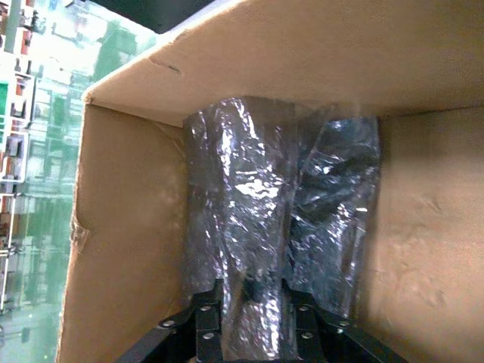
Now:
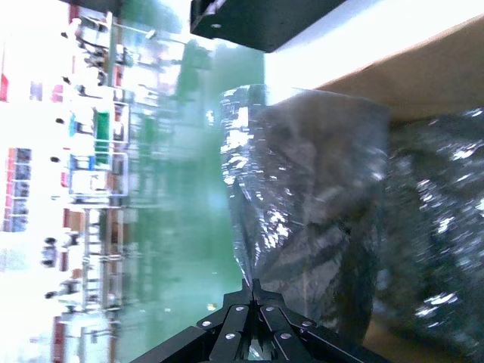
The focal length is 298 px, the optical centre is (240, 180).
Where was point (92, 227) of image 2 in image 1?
out of view
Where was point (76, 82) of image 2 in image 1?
out of view
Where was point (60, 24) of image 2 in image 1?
out of view
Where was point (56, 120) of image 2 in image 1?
out of view
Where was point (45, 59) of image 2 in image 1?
out of view
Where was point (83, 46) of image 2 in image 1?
out of view
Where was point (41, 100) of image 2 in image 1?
out of view
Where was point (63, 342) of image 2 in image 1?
out of view
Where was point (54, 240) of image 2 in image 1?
out of view
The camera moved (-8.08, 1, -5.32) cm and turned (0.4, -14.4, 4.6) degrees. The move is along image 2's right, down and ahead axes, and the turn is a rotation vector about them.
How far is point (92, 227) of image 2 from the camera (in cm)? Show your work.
Match in image 1: out of view, so can't triangulate
Depth by eye ≈ 570.5 cm
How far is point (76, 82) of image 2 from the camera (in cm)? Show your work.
Match in image 1: out of view, so can't triangulate
Depth by eye ≈ 593.3 cm
